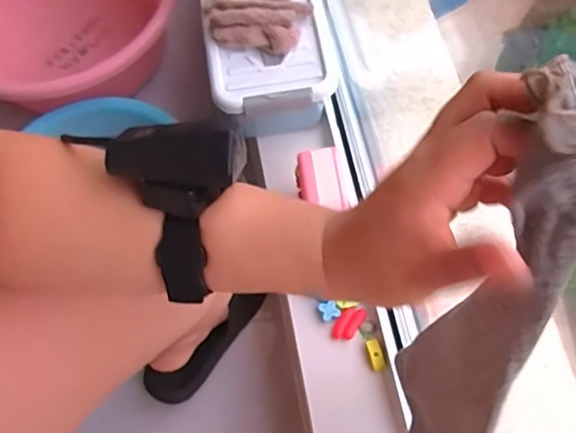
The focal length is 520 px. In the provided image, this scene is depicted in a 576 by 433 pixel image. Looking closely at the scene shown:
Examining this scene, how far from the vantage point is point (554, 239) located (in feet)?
0.780

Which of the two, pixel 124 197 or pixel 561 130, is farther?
pixel 124 197

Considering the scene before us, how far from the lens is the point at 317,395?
696 mm

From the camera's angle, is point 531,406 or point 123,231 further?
point 531,406

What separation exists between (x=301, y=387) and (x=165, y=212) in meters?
0.502

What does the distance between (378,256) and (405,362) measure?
0.368 metres

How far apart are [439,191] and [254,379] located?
1.054m

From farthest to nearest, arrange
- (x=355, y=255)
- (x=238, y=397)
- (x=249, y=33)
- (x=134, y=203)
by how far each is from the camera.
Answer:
(x=238, y=397) → (x=249, y=33) → (x=134, y=203) → (x=355, y=255)

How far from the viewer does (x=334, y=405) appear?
69.1 cm

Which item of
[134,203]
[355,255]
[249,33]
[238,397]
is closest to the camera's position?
[355,255]

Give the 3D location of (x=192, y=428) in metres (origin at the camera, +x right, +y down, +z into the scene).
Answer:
(-0.187, 0.416, 1.082)

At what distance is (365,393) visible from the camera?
2.270 ft

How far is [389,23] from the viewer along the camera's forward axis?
2.469 feet

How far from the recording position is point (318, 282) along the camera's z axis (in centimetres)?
28.3

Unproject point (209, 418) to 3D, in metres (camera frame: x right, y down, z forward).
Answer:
(-0.160, 0.410, 1.113)

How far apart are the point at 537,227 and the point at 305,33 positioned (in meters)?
0.550

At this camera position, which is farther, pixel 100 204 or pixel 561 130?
pixel 100 204

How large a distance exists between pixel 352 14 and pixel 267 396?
844 millimetres

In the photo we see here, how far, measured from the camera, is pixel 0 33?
1.087 meters

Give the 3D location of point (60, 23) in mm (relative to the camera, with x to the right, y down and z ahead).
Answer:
(-503, -428, 1126)

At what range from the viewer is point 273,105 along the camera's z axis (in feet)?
2.268

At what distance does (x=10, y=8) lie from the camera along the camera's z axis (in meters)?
1.072

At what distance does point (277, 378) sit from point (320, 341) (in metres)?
0.530
